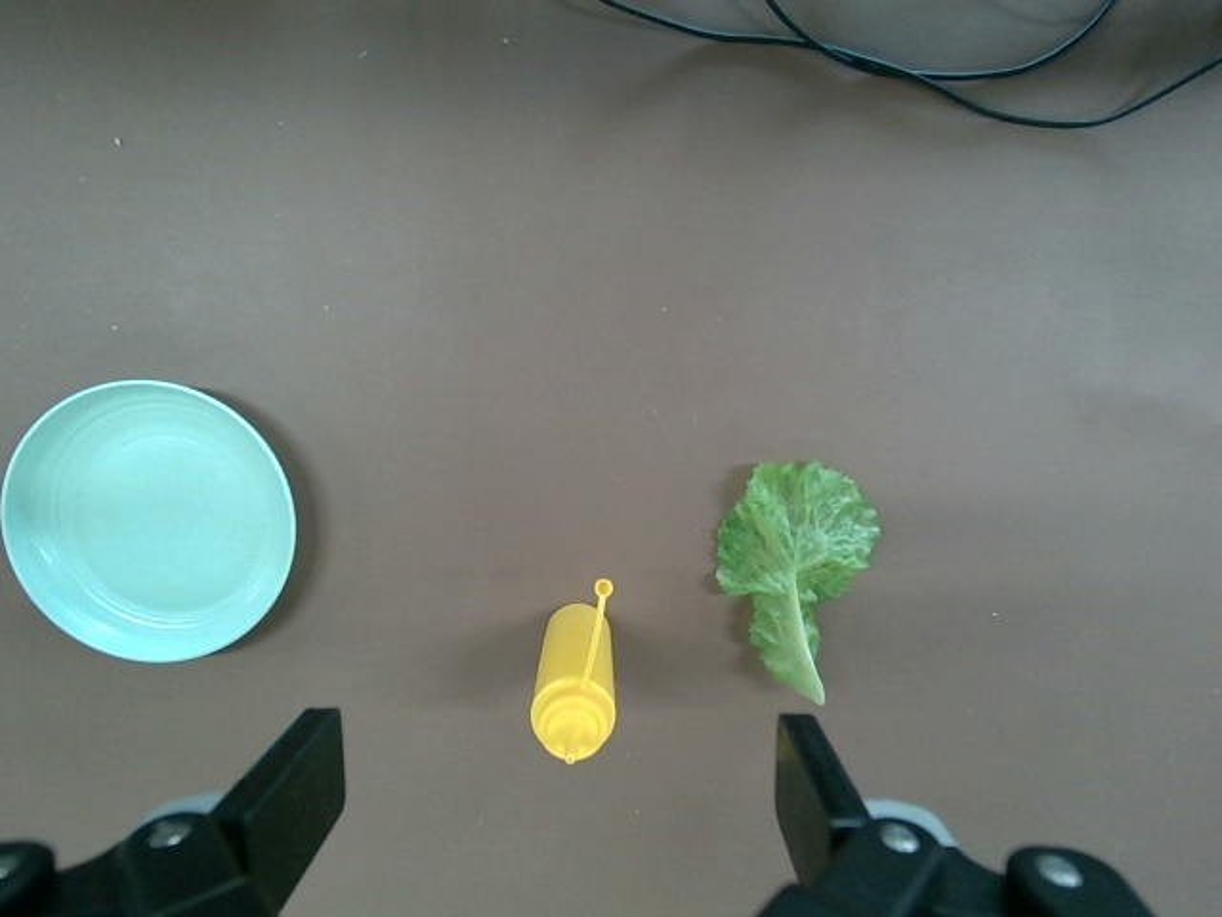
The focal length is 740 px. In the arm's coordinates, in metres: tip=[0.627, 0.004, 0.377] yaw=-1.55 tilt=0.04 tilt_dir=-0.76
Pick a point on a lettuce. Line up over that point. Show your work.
Lettuce: pixel (799, 533)
Going straight down, the gripper lands at: (581, 498)
Offset right in the picture ≈ 0.156 m
Offset up in the picture ≈ -0.028 m
Picture right, in the arm's axes = (cos(yaw), sin(yaw)) = (cos(-1.55), sin(-1.55)) = (0.021, -1.000)
Picture up, in the arm's axes = (-sin(yaw), cos(yaw)) = (1.000, 0.021)
Move = offset right × picture right + offset up × picture up = 0.156 × (0.021, -1.000) + (-0.028) × (1.000, 0.021) = (-0.025, -0.157) m
Goal = tip + move = (0.627, 0.004) + (-0.025, -0.157) = (0.602, -0.153) m
Distance to move = √((-0.025)² + (-0.157)²) = 0.159 m
Already lined up (within 0.02 m)? 0.159 ≥ 0.02, so no
